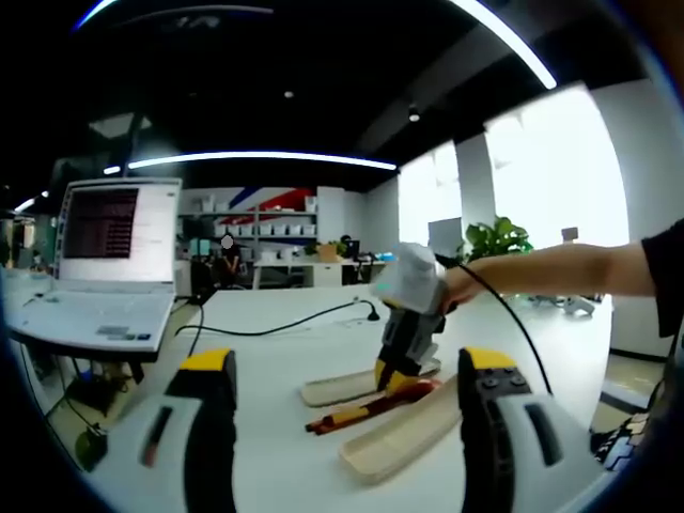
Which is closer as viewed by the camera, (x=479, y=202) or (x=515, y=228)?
(x=515, y=228)

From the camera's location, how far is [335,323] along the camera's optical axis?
593 millimetres

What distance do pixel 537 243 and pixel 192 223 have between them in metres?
4.647

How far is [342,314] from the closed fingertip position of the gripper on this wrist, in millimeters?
567

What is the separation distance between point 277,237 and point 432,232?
3.093 metres

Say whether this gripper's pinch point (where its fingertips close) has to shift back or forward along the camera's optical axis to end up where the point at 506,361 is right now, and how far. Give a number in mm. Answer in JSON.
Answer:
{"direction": "back", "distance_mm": 48}

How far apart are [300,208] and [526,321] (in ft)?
15.835

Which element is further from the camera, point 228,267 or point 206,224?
point 228,267

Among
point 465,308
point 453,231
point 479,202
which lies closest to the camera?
point 465,308

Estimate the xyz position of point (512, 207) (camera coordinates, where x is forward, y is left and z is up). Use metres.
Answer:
(2.065, -1.899, 0.537)

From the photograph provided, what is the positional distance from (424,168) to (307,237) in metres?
2.788

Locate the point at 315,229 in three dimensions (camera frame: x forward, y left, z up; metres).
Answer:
(4.897, 0.732, 0.548)

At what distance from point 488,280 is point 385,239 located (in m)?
4.436

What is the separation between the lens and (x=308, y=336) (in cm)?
49.7

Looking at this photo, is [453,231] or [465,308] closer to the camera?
[465,308]

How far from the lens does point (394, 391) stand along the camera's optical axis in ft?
0.812

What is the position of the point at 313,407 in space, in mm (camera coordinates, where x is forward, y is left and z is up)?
(239, 46, -199)

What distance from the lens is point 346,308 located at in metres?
0.745

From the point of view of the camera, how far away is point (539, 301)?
23.60 inches

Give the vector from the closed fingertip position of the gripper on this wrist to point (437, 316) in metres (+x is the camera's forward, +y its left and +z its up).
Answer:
(0.119, -0.107, -0.023)

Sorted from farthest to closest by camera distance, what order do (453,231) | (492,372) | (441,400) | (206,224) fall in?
(206,224), (453,231), (441,400), (492,372)

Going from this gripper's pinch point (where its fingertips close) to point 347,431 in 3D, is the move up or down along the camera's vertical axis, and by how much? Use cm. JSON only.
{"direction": "down", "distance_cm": 15.0}

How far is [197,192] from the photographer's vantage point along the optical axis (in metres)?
3.930

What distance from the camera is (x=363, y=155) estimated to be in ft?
12.717

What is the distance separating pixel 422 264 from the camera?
21.8 centimetres

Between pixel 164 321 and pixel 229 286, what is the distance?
3.934m

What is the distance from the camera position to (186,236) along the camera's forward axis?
285.3 cm
